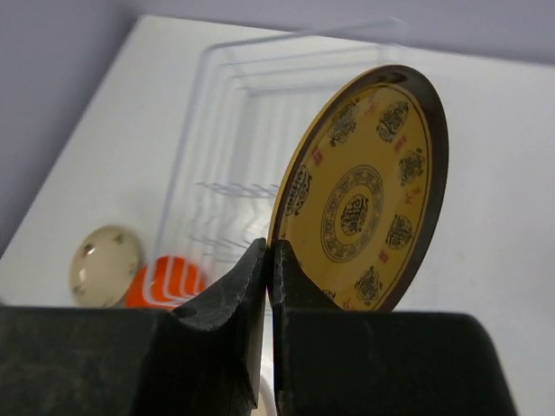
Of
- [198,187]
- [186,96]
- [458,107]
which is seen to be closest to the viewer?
[458,107]

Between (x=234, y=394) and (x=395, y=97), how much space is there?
155 millimetres

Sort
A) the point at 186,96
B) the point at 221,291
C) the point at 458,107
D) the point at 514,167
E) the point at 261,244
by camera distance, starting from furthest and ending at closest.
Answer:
the point at 186,96, the point at 458,107, the point at 514,167, the point at 261,244, the point at 221,291

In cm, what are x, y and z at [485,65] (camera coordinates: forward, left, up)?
(49.6, -29.9, 20.5)

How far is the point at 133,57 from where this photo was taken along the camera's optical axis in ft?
2.62

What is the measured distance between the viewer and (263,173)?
0.58 metres

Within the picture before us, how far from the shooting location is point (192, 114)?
671 millimetres

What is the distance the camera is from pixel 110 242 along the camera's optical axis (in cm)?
65.8

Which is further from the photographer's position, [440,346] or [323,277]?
[323,277]

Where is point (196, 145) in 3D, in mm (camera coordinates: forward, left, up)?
(651, 149, 114)

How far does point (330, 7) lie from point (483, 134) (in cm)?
33.0

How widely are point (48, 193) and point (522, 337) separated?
883mm

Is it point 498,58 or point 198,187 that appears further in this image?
point 198,187

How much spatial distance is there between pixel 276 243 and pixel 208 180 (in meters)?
0.50

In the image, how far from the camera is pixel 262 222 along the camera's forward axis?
55.6 cm

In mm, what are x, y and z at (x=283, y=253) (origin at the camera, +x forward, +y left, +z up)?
(121, -2, -15)

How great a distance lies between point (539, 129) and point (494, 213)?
0.13m

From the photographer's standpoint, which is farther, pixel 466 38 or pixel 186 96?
pixel 186 96

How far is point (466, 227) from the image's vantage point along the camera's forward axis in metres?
0.45

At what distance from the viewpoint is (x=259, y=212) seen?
1.849 feet

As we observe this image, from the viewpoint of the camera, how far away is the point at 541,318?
0.39m

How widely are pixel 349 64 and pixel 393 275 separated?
461 mm

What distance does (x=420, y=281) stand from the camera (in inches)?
17.70
